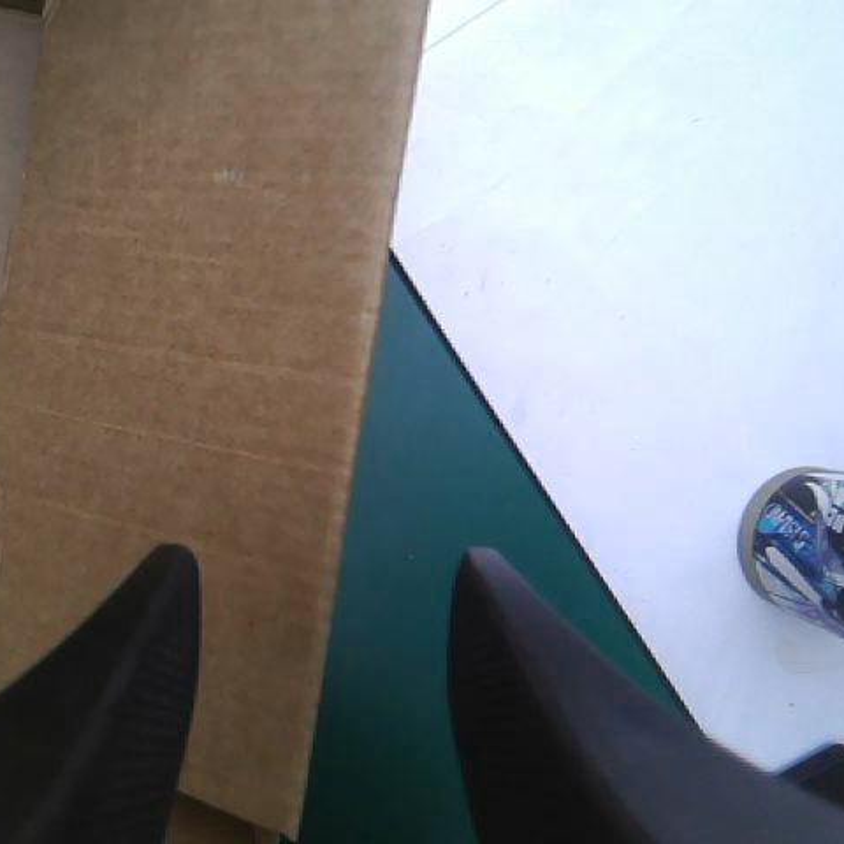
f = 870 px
**Give a pixel on the small patterned cup, and its distance along the optical axis in m. Return JSON.**
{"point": [820, 537], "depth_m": 0.27}

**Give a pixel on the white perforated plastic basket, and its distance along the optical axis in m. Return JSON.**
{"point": null, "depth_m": null}

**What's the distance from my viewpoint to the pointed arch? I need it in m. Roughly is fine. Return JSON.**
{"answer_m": null}

